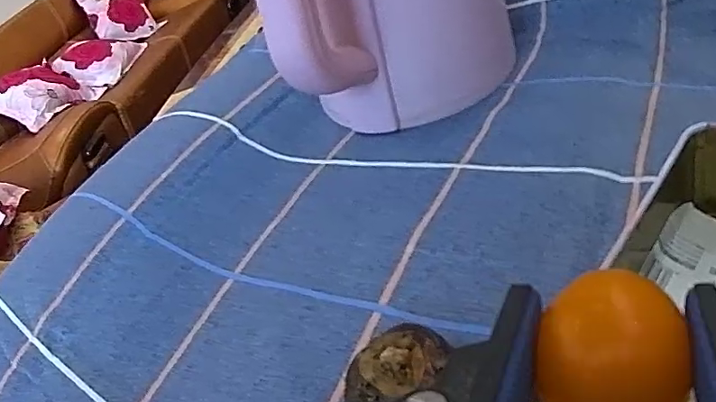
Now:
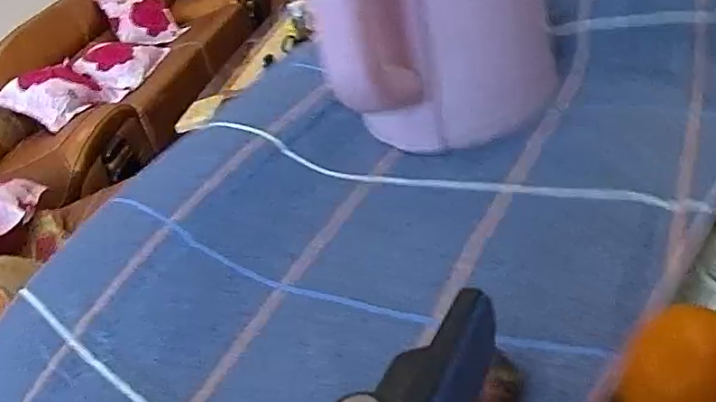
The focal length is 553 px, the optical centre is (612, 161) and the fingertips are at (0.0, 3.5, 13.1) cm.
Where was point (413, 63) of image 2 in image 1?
[364, 42]
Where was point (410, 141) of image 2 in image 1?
[366, 122]
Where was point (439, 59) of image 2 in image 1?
[389, 36]
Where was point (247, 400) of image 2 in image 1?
[200, 394]
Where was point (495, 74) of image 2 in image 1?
[449, 50]
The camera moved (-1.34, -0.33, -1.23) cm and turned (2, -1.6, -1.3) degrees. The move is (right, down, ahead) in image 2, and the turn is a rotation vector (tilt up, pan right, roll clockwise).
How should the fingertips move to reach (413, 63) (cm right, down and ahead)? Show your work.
Match in image 1: (364, 42)
Lens distortion: too large to triangulate
Depth ~ 28.9 cm
Right of the camera ~ -11.0 cm
Down from the camera ~ -5.4 cm
Offset = (right, down, depth) - fingertips = (-11.0, -5.4, 28.9) - (0.0, 3.5, 13.1) = (-11.0, -8.9, 15.8) cm
If I closed now, would that point be between the fingertips? no
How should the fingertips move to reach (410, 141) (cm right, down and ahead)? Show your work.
Match in image 1: (366, 122)
Lens distortion: too large to triangulate
Depth ~ 31.8 cm
Right of the camera ~ -12.2 cm
Down from the camera ~ -1.2 cm
Offset = (right, down, depth) - fingertips = (-12.2, -1.2, 31.8) - (0.0, 3.5, 13.1) = (-12.2, -4.7, 18.7) cm
If I closed now, would that point be between the fingertips? no
